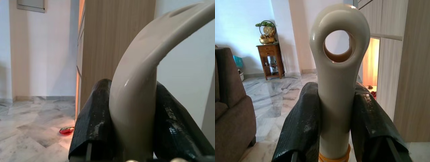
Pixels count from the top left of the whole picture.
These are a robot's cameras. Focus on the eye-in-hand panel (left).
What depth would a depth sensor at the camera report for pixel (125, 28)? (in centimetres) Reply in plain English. 85.0 cm or so.
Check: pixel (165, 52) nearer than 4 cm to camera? no
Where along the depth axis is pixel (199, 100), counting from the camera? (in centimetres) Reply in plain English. Maybe 53.4 cm.
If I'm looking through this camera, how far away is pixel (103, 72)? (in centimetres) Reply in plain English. I'd estimate 85.6 cm.
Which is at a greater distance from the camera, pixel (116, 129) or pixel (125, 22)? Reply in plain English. Pixel (125, 22), by depth.
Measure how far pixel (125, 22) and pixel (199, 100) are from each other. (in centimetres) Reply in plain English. Roughly 58.9 cm.
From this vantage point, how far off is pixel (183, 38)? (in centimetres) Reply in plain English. I'd say 6.8 cm.
